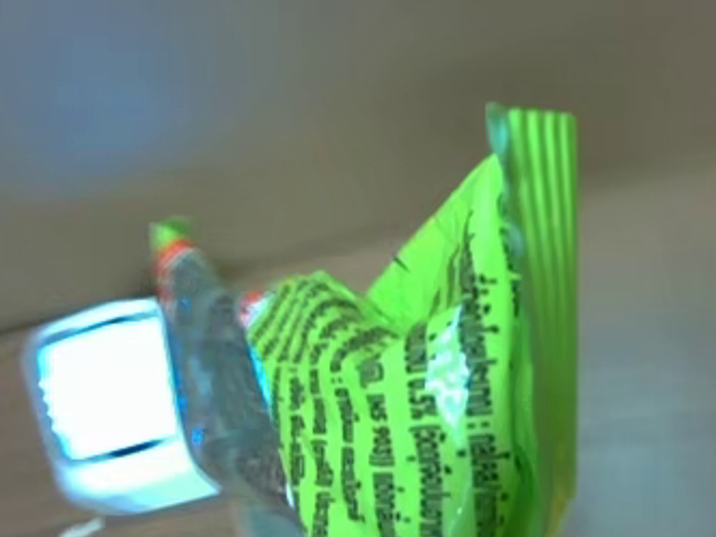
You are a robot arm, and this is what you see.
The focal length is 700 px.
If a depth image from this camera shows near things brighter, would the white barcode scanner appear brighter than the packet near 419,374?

No.

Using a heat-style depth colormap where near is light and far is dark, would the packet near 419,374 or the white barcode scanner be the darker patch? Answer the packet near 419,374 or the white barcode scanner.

The white barcode scanner.

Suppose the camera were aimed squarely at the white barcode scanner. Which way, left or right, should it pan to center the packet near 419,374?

Right.

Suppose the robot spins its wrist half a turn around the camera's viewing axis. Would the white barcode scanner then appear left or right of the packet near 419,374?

Right.

